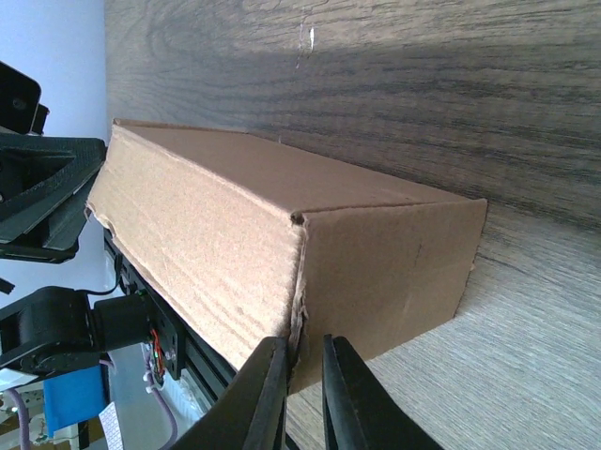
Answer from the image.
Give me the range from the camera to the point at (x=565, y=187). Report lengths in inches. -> 4.7 in
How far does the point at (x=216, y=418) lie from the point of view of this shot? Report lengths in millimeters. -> 55 mm
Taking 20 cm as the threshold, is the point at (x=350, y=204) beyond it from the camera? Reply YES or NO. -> NO
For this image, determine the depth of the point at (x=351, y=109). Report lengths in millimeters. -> 186 mm
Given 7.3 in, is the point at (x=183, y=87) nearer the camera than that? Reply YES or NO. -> NO
